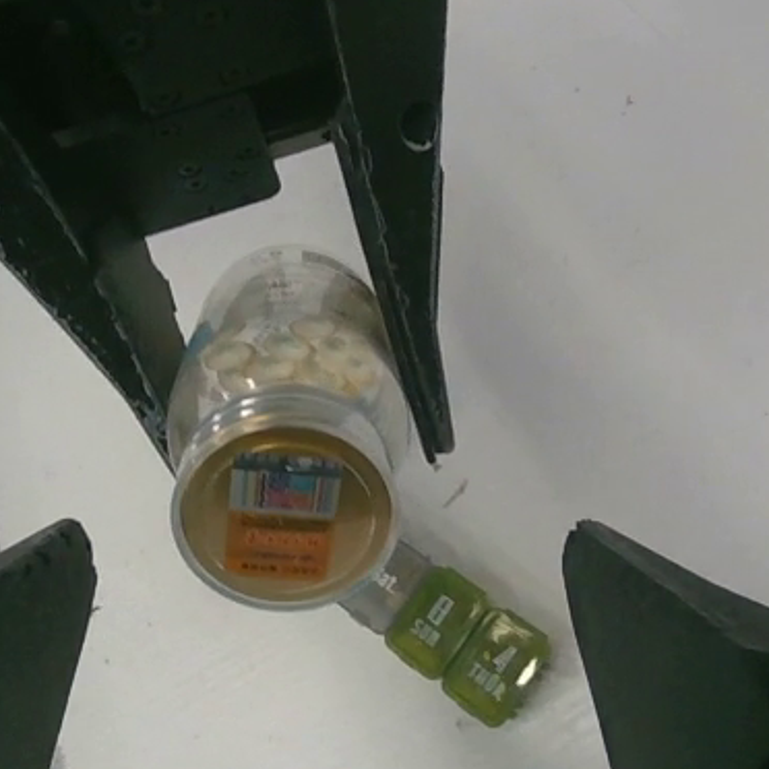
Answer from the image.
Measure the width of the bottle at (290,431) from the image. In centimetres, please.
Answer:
4.9 centimetres
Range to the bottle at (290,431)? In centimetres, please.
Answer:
13.2 centimetres
